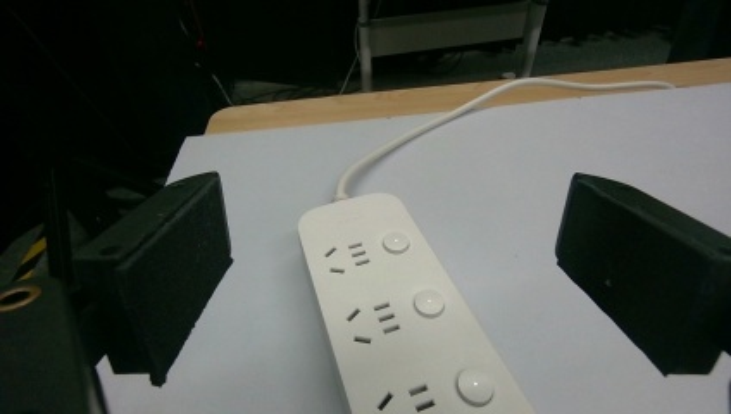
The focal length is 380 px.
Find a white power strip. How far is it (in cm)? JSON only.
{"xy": [418, 357], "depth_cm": 16.5}
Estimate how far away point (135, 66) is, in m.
1.18
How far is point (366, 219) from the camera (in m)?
0.23
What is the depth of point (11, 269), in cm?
111.9
